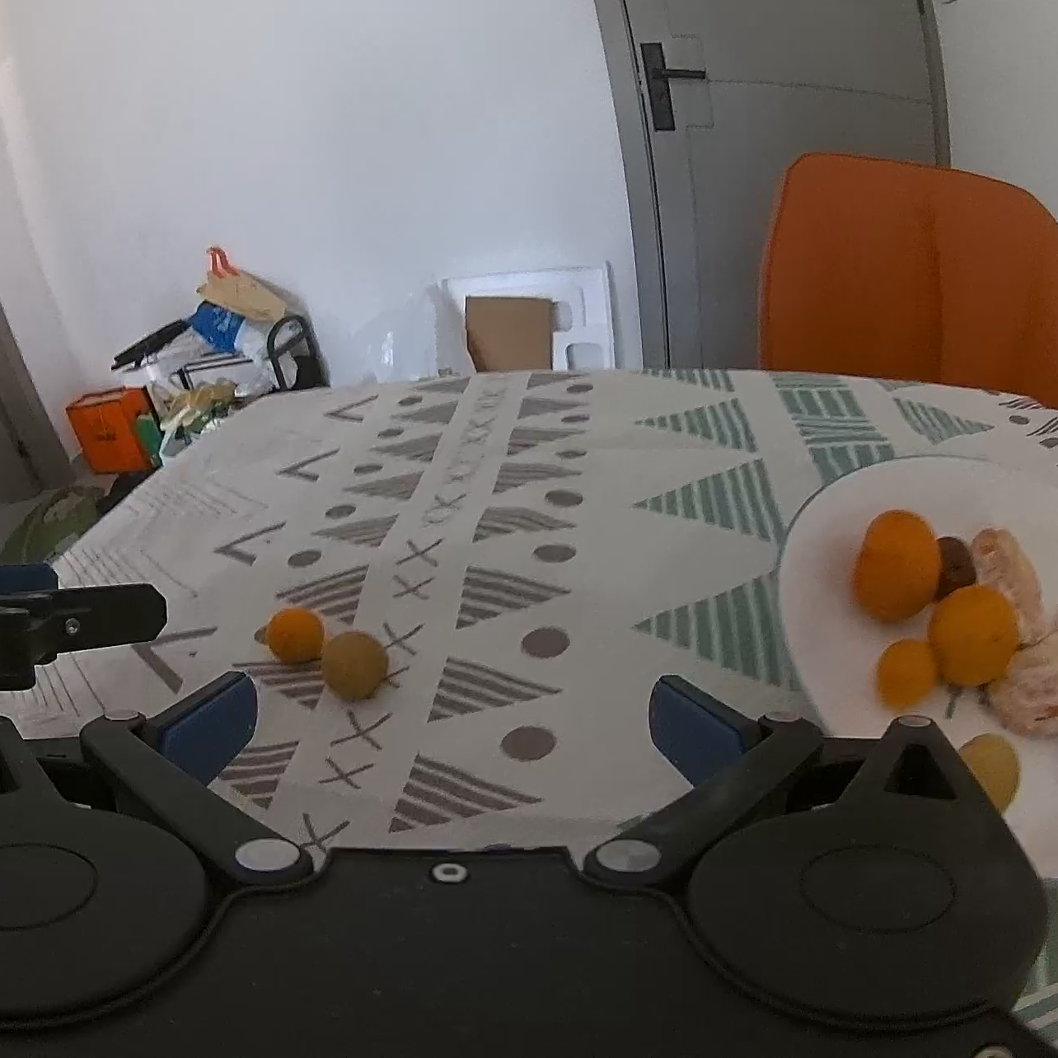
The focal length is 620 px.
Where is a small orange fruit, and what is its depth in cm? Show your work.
Pixel: (297, 635)
Edges: (294, 607), (294, 663)
Size in the image = 663 - 607 = 56 px
Physical size ≈ 2.4 cm
Distance from the camera = focal length * physical size / size in the image = 620 * 2.4 / 56 = 26.6 cm
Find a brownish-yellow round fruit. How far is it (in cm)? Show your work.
Pixel: (356, 662)
Edges: (355, 631), (355, 700)
Size in the image = 700 - 631 = 69 px
Physical size ≈ 2.7 cm
Distance from the camera = focal length * physical size / size in the image = 620 * 2.7 / 69 = 24.3 cm
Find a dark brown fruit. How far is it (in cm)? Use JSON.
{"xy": [956, 557], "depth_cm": 18.8}
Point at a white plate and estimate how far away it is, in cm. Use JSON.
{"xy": [836, 643], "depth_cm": 18.6}
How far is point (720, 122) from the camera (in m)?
1.142
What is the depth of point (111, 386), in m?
2.261
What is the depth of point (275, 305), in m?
1.696
